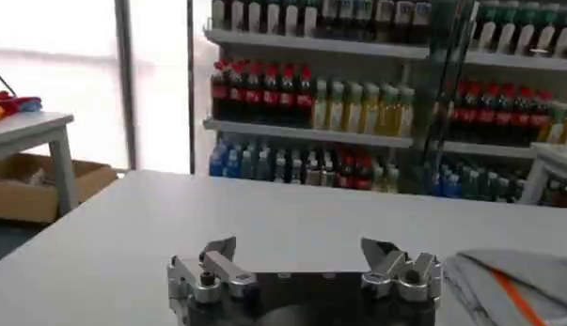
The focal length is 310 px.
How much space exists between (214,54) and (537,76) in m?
1.627

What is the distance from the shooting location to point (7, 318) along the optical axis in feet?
0.870

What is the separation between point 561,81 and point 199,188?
74.99 inches

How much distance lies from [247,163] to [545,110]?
127.0 centimetres

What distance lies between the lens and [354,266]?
14.75 inches

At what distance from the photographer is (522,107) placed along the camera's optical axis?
4.191 ft

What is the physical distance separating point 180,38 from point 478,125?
5.397ft

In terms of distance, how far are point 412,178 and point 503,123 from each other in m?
0.443

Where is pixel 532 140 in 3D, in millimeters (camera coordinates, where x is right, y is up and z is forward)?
(1070, 97, 1329)

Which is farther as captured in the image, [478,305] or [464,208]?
[464,208]

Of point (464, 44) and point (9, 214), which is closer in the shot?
point (464, 44)

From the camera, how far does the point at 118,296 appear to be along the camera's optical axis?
298mm

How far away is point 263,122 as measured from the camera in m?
1.317

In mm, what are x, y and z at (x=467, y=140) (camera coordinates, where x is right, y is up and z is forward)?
(778, 95, 1308)

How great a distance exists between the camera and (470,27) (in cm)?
103.4

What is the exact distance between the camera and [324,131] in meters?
1.310

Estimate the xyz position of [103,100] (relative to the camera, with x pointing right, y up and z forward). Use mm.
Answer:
(-1170, 410, 2008)

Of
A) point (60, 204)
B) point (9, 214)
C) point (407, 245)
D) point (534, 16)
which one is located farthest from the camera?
point (9, 214)

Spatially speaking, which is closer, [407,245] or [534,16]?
[407,245]

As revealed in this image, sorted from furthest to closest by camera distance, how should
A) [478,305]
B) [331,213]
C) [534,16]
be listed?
[534,16]
[331,213]
[478,305]

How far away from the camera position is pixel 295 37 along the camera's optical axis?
124.2 cm

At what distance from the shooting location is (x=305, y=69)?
4.523 feet

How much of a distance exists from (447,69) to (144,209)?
3.595ft
